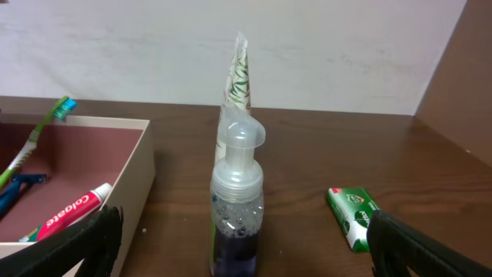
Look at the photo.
In this image, the depth of the bottle at (236, 185) is roughly 7 inches.
Measured against the claw, the green packet lies right.
Along the gripper's pointing direction, the green packet lies ahead of the fingertips by 7 inches.
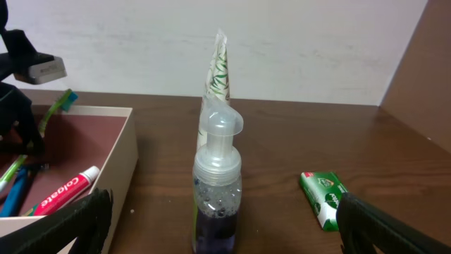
In this image, the depth of the bottle is roughly 7 inches.
Measured against the claw, the green packet lies right.
Along the gripper's pointing direction, the green packet lies ahead of the fingertips by 7 inches.
